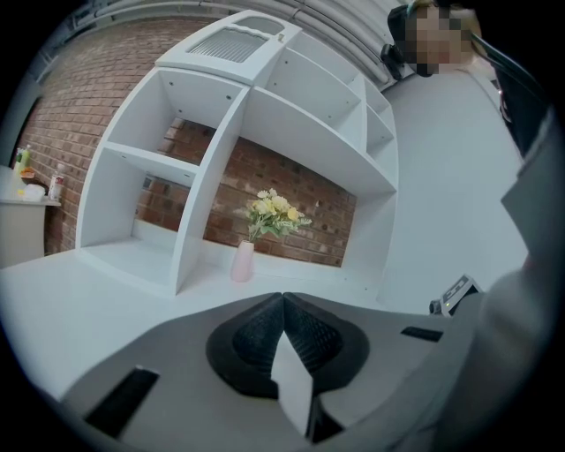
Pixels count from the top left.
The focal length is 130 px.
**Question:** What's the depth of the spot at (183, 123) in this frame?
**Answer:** 412 millimeters

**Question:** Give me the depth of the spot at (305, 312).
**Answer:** 77 millimeters

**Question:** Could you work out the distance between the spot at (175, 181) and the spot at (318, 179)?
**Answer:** 647 millimeters

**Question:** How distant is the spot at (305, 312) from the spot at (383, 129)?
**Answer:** 841 millimeters

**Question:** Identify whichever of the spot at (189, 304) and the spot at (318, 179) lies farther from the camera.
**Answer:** The spot at (318, 179)

